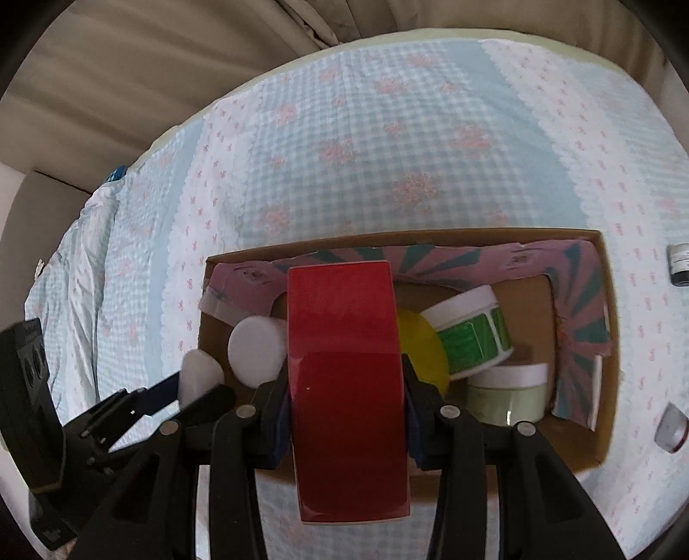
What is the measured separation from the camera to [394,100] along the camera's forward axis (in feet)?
0.904

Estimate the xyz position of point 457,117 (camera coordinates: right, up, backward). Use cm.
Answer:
(13.7, 21.0, -24.5)

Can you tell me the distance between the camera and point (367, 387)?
0.245 feet

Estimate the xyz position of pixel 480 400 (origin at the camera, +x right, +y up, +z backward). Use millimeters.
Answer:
(96, -75, -157)

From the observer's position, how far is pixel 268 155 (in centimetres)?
32.3

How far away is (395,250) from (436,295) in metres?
0.083

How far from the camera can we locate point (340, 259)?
0.582 ft

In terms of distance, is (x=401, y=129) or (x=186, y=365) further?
(x=401, y=129)

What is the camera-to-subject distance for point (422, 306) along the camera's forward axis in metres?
0.224

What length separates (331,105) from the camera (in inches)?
12.05

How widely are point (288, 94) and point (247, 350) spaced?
40.8 cm

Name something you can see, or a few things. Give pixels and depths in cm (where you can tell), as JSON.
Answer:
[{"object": "white-capped bottle", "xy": [256, 349], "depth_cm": 16.2}, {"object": "red box", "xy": [347, 388], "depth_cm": 7.5}, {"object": "small silver container", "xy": [670, 429]}, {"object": "pale green jar", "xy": [510, 394], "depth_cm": 14.3}, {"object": "green-labelled jar", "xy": [472, 330], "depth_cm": 15.9}, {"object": "yellow tape roll", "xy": [422, 349], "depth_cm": 16.1}]

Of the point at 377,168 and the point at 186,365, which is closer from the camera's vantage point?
the point at 186,365

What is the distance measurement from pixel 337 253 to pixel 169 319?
1.046 feet

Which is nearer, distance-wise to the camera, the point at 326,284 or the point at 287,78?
the point at 326,284

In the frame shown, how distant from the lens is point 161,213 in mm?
399

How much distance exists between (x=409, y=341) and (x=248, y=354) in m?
0.104

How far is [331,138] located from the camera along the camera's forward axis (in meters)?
0.294
